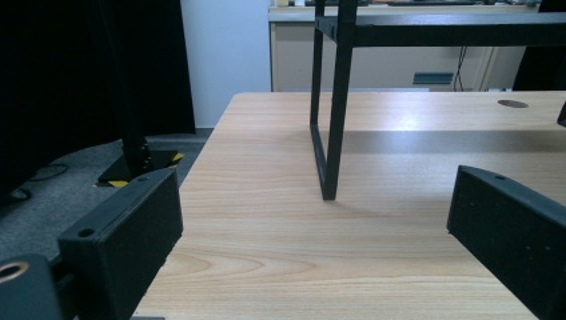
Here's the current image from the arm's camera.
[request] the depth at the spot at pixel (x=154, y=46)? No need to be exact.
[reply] 143 cm
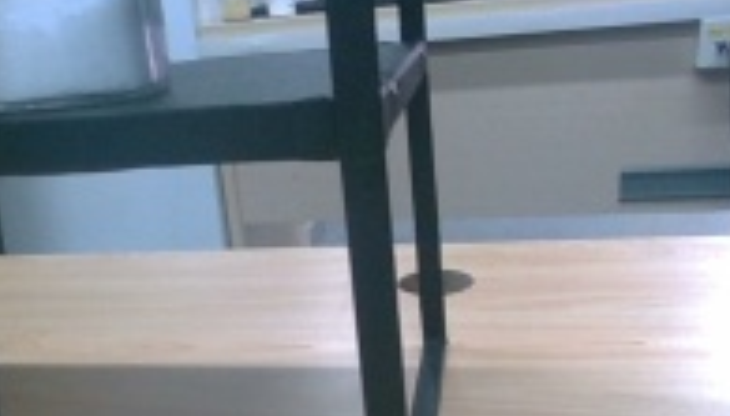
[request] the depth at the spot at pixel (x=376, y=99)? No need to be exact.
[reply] 22 cm
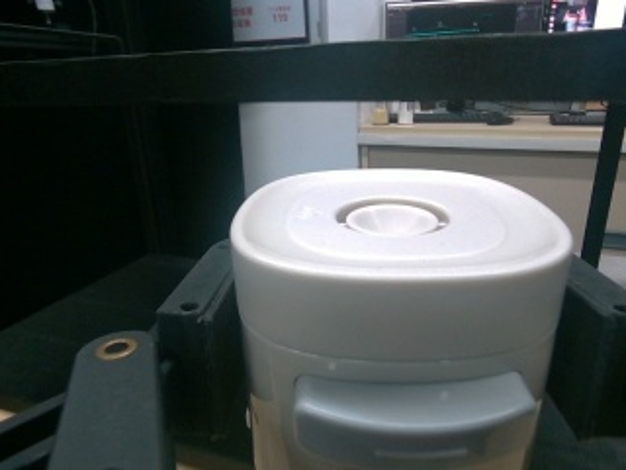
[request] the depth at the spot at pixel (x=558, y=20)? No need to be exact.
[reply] 159 cm
